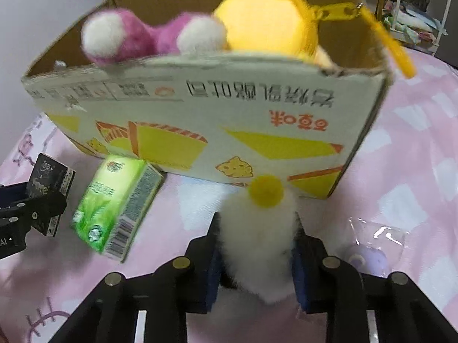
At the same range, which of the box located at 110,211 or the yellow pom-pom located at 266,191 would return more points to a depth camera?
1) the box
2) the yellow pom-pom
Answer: 1
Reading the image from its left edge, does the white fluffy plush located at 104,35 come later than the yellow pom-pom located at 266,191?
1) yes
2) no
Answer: 2
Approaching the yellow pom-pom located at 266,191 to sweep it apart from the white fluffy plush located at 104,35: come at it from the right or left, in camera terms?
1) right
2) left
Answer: 2
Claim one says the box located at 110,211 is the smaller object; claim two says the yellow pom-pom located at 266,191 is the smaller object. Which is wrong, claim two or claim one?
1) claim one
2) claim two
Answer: 1
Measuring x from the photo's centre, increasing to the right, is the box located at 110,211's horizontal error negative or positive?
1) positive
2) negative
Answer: 2
